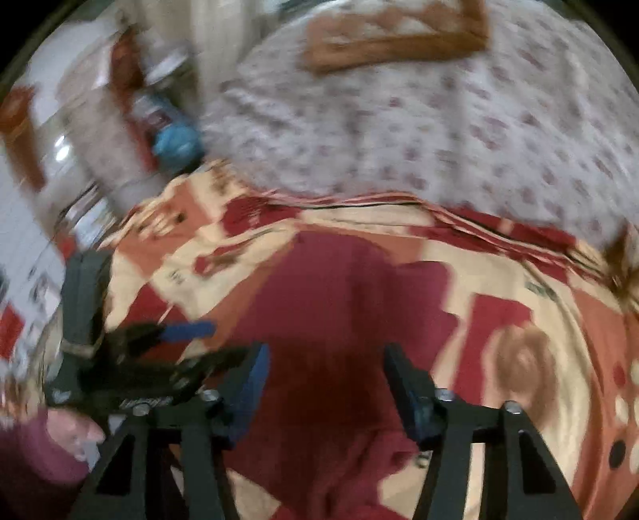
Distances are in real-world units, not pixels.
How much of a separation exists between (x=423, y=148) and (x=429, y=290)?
314 millimetres

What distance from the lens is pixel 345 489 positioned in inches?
4.49

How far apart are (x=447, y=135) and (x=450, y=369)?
0.37 meters

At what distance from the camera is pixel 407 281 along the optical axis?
19.7cm

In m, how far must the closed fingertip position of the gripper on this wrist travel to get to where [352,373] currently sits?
0.05

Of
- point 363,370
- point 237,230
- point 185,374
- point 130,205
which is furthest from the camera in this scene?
point 130,205

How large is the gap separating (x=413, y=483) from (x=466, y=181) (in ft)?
1.37

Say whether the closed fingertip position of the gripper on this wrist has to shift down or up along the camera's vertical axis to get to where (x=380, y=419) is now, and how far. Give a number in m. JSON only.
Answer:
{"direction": "down", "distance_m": 0.051}

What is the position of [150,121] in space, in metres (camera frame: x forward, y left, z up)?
(0.664, 0.707, 0.671)

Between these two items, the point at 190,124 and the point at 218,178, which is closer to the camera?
the point at 218,178

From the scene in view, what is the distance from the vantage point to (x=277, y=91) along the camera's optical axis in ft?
1.61

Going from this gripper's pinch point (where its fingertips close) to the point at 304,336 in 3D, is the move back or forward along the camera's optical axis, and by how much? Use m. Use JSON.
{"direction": "forward", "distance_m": 0.069}

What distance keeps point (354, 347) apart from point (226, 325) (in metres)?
0.21

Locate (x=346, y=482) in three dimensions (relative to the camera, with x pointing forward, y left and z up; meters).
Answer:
(0.117, -0.016, -0.124)

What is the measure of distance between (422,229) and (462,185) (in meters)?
0.11

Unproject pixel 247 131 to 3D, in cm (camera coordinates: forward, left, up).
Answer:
(59.9, 21.9, 44.8)

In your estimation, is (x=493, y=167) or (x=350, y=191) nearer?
(x=493, y=167)

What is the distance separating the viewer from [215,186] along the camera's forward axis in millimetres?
584

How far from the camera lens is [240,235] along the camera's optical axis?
538 millimetres

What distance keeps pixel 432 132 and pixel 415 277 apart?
319 millimetres

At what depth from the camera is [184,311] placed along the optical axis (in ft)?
1.19

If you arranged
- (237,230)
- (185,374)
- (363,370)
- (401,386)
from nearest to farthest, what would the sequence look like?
(401,386)
(185,374)
(363,370)
(237,230)

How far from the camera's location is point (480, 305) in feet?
0.80

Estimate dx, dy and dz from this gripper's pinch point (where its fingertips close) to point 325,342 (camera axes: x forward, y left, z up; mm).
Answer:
(61, -2, -10)

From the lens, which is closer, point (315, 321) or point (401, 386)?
point (401, 386)

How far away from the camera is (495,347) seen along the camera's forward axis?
0.20 metres

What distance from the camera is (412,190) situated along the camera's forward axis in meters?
0.40
